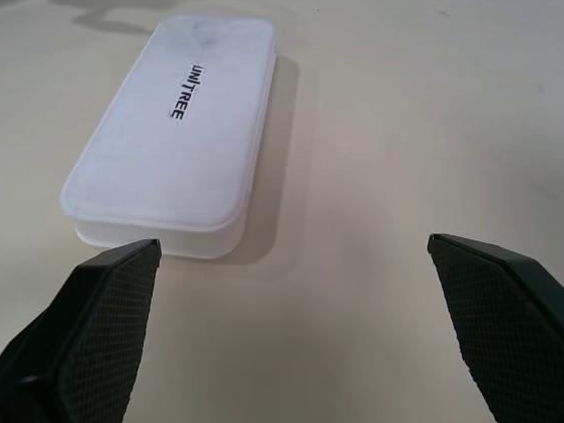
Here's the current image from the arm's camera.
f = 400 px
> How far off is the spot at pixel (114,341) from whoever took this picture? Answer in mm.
69 millimeters
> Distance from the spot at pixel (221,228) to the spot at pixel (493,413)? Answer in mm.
113 millimeters
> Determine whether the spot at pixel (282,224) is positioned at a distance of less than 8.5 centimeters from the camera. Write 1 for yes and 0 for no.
0
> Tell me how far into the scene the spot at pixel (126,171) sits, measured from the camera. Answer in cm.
17.1 centimeters
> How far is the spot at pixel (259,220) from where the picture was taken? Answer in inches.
7.5 inches
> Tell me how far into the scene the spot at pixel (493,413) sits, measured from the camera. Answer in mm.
75 millimeters
